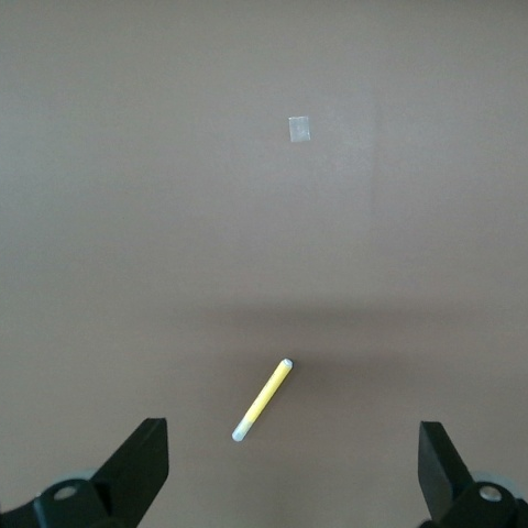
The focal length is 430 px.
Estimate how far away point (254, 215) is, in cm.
54.1
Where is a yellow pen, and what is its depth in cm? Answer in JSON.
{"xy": [262, 398], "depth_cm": 56.0}
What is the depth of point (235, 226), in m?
0.544
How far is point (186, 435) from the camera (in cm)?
58.4
